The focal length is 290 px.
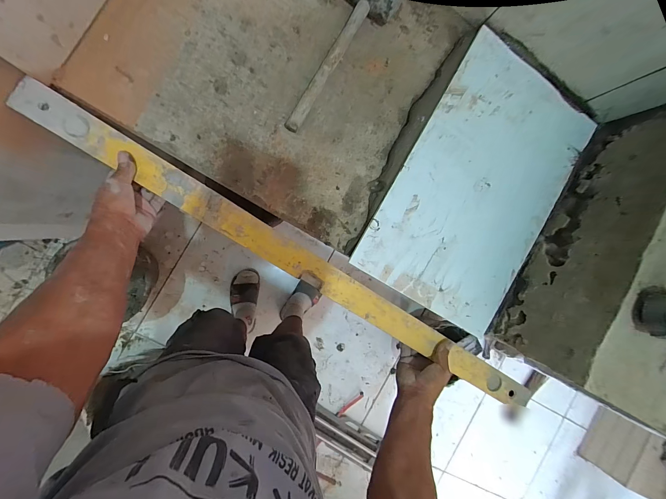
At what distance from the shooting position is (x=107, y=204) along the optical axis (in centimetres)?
37.7

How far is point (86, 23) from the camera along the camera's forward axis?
42.7cm

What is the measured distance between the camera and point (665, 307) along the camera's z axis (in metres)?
0.397

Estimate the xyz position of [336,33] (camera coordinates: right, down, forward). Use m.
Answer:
(0.005, -0.375, 0.508)

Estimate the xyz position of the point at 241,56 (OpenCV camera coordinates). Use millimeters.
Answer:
(-150, -316, 479)

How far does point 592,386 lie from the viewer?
413mm

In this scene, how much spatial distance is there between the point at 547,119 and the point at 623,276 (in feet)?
1.088

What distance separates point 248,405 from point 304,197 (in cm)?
32.3

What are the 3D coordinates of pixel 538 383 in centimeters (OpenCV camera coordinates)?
(101.8, 66.6, 145.7)

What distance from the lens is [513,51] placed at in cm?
55.3

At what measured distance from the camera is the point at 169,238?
1098mm

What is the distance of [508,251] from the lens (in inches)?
22.74

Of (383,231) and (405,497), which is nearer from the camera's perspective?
(405,497)

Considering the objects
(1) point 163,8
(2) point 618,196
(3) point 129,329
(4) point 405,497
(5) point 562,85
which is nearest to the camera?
(4) point 405,497

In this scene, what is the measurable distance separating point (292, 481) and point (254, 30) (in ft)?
2.033

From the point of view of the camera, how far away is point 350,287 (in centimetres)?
50.5

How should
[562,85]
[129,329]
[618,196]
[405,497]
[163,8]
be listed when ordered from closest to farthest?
1. [405,497]
2. [163,8]
3. [618,196]
4. [562,85]
5. [129,329]

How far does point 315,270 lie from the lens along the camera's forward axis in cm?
49.0

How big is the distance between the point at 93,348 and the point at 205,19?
49.8cm

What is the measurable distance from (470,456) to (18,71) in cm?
194.0

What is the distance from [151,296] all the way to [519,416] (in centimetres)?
180.7

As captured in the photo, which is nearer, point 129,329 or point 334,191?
point 334,191

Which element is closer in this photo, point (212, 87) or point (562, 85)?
point (212, 87)
